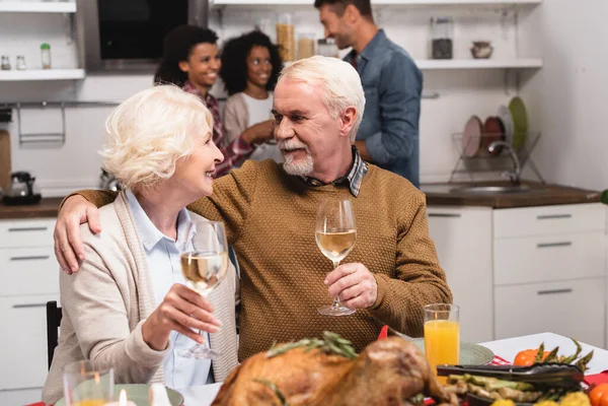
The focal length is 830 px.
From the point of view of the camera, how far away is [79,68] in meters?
4.07

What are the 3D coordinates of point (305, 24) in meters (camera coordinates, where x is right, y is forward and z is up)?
(0.01, 4.29, 0.92)

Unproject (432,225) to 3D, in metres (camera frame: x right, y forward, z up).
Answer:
(0.59, 3.80, -0.10)

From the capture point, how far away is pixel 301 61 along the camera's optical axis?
2.10 meters

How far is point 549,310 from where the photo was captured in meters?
3.84

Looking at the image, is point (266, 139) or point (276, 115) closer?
point (276, 115)

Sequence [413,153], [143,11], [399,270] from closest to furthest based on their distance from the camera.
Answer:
[399,270]
[413,153]
[143,11]

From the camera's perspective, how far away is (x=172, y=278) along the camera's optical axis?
1.80 metres

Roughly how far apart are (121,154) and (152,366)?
474 mm

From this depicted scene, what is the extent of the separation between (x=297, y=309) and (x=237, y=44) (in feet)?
7.24

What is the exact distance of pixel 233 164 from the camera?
3656 millimetres

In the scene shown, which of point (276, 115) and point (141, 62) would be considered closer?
point (276, 115)

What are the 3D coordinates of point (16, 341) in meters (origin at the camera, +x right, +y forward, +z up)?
(-1.24, 3.58, -0.60)

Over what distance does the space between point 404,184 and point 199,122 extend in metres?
0.62

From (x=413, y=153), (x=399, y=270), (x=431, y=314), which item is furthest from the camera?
(x=413, y=153)

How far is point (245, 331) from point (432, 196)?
1911 millimetres

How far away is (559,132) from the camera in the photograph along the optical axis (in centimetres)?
423

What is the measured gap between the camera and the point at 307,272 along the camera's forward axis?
6.73 feet

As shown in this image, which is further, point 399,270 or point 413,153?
point 413,153

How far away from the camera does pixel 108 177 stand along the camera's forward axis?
3.92 m

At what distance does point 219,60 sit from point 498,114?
5.71 feet

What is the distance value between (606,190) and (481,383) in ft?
8.25

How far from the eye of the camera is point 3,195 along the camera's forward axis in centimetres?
381
